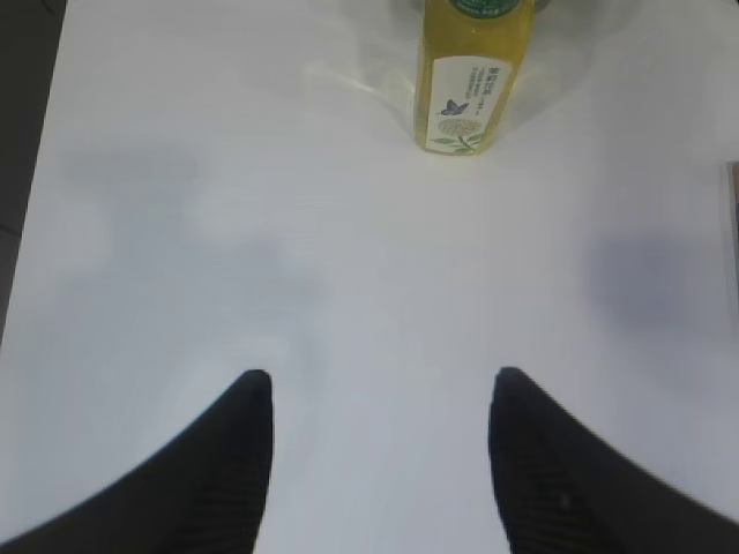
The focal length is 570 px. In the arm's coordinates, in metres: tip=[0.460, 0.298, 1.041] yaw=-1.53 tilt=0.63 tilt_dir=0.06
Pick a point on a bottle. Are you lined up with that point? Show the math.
Bottle: at (468, 81)
Going straight down, the gripper lands at: (379, 411)
Offset right in the picture: about 0.052 m
Offset up in the picture: about 0.188 m
Picture right, in the arm's axes = (cos(yaw), sin(yaw)) = (cos(-1.53), sin(-1.53)) = (0.041, -0.999)
Picture up, in the arm's axes = (-sin(yaw), cos(yaw)) = (0.999, 0.041)
Move = offset right * picture right + offset up * picture up = 0.052 * (0.041, -0.999) + 0.188 * (0.999, 0.041) = (0.190, -0.044) m
New position = tip + move = (0.460, 0.298) + (0.190, -0.044) = (0.650, 0.254) m
Distance to move = sqrt(0.190^2 + (-0.044)^2) = 0.195 m
Lined up (within 0.02 m)? 0.195 >= 0.02, so no
